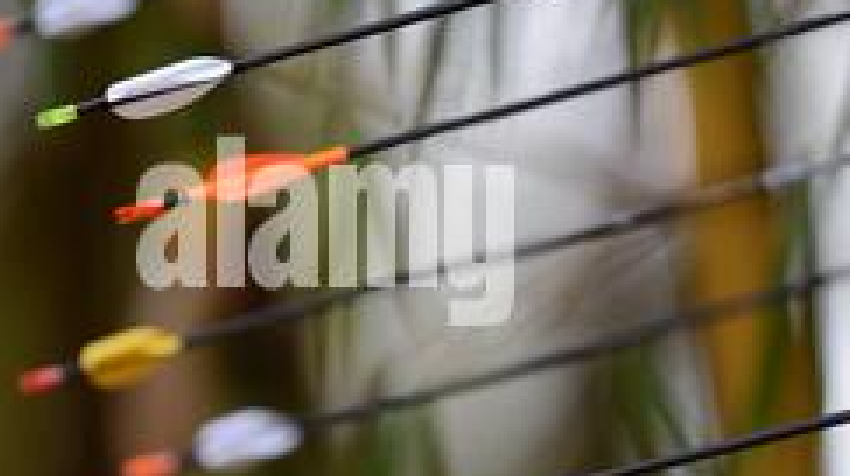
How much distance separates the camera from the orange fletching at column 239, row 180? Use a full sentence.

The camera's distance to the orange fletching at column 239, row 180 comes out to 1.48 m.

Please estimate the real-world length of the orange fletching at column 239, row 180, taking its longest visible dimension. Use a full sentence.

Based on the photo, the length of the orange fletching at column 239, row 180 is estimated at 0.08 m.

